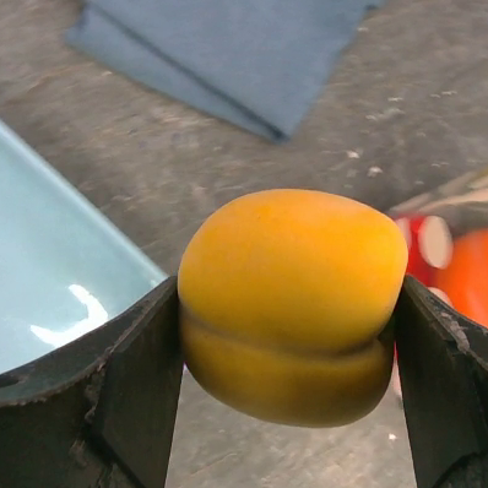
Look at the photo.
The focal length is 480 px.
### Need the farther of the yellow fruit located at (x=292, y=275) and the orange toy fruit located at (x=484, y=277) from the camera. Return JSON.
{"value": "orange toy fruit"}

### The yellow fruit located at (x=292, y=275) width (cm)? Return JSON.
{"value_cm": 5.3}

